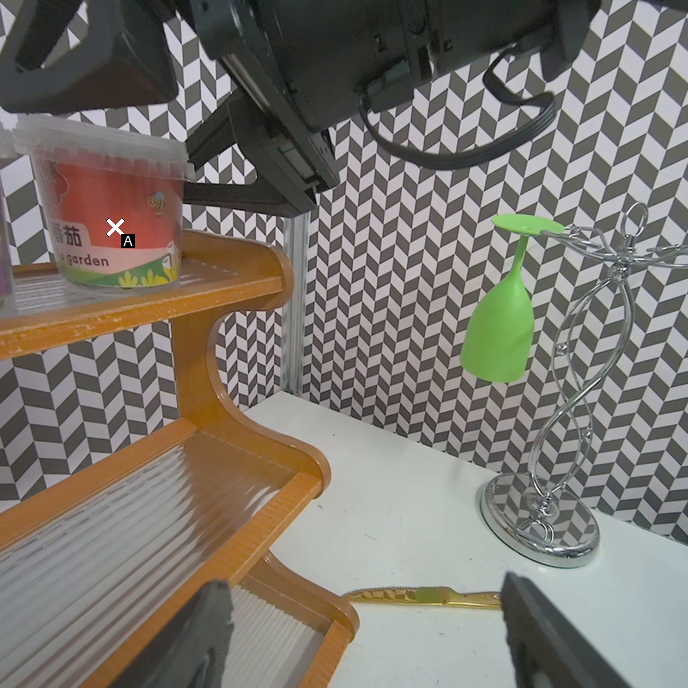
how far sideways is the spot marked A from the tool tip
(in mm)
103 to the left
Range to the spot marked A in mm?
174
